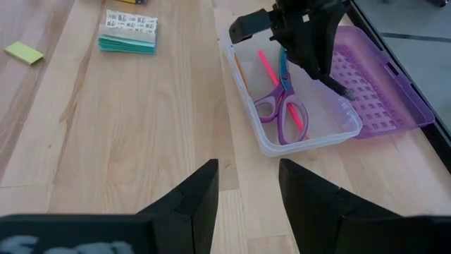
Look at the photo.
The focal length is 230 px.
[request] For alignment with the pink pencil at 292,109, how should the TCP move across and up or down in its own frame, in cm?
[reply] Right: 7.7 centimeters and down: 3.0 centimeters
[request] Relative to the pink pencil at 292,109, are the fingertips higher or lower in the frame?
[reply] Lower
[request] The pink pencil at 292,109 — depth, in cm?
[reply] 31.0 centimeters
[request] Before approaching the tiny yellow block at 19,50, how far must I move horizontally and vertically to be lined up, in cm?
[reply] Left: 28.2 centimeters and up: 4.7 centimeters
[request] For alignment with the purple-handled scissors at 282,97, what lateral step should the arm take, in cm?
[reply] Right: 6.5 centimeters
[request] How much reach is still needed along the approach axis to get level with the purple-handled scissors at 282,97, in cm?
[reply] 20.9 centimeters
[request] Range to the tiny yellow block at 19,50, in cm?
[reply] 29.6 centimeters
